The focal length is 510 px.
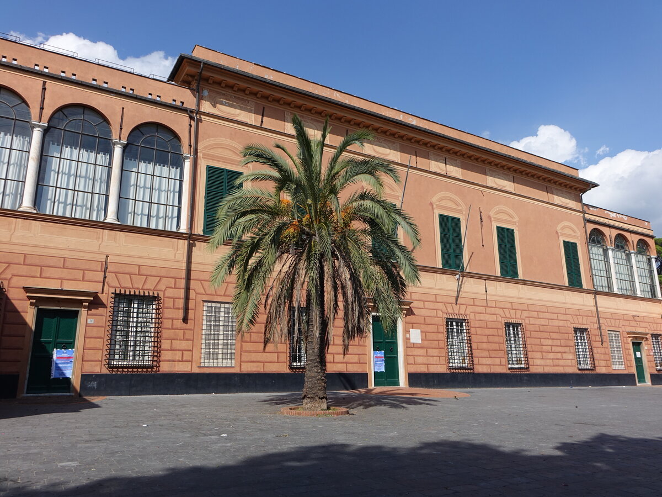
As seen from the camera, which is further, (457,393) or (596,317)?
(596,317)

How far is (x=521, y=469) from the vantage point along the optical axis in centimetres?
629

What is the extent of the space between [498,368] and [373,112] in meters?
12.6

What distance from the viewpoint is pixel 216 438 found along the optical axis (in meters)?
7.96

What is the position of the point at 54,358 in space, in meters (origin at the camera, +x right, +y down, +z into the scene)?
(-7.52, 2.98, 13.84)

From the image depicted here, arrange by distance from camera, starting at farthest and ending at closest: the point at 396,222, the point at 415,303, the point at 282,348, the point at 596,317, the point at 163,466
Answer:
the point at 596,317, the point at 415,303, the point at 282,348, the point at 396,222, the point at 163,466

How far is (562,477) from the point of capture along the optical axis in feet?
19.4

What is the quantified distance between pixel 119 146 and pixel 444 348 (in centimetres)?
1466

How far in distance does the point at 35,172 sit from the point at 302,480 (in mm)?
13109

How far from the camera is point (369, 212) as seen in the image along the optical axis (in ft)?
40.5

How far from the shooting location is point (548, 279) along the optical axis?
2622 centimetres

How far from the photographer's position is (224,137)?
709 inches

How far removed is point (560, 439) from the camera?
8.70m

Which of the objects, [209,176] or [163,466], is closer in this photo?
[163,466]

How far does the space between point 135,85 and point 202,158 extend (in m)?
3.10

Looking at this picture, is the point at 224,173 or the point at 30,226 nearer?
the point at 30,226

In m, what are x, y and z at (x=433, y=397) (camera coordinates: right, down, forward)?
(3.38, 4.89, 16.75)

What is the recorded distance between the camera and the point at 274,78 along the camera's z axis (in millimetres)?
19594

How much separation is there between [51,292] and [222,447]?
9.13m

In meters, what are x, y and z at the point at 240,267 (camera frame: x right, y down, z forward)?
(-2.14, 0.45, 12.11)

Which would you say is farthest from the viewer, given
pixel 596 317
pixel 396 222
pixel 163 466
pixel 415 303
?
pixel 596 317

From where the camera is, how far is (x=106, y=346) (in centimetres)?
1444

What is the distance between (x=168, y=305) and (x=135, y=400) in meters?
3.14
